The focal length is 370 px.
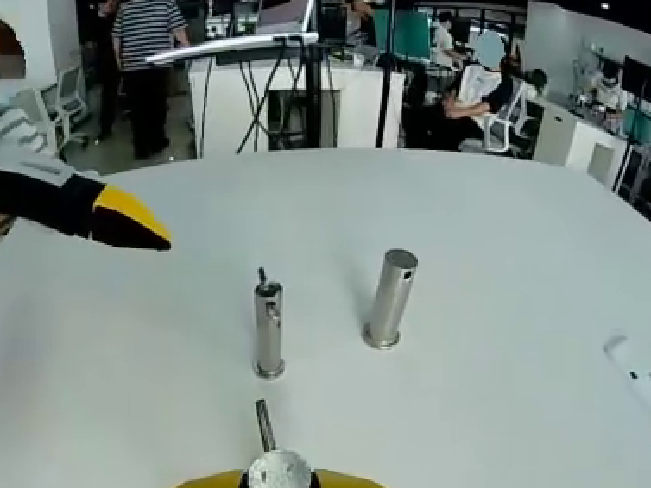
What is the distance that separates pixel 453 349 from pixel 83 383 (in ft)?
0.808

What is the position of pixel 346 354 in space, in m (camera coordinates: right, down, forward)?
(0.014, 0.069, 0.223)

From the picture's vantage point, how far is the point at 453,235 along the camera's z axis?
0.370 meters

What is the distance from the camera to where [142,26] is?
1.883m

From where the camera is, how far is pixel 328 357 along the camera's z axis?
219mm

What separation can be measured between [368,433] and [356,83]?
193.7cm

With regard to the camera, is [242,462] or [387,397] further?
[387,397]

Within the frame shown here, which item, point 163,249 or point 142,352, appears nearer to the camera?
point 163,249

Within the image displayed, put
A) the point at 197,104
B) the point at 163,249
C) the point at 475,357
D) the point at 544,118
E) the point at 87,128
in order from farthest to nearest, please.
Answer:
the point at 87,128 → the point at 544,118 → the point at 197,104 → the point at 475,357 → the point at 163,249

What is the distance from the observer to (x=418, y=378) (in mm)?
212

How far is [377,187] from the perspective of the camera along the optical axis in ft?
1.471

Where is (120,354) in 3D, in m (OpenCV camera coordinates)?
(-0.132, 0.069, 0.201)

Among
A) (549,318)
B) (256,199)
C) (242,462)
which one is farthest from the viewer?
(256,199)

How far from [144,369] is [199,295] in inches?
2.98

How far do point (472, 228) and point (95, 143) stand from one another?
3.657m

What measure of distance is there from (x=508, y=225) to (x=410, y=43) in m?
1.439

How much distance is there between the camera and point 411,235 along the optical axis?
1.171ft

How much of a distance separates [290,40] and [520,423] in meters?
0.543

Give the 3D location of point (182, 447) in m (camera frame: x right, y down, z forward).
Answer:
(-0.072, 0.104, 0.156)

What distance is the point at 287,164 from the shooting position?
1.607ft

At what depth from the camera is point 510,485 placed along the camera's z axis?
152 millimetres

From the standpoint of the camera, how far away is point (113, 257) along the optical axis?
288 mm

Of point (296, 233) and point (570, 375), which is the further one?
point (296, 233)
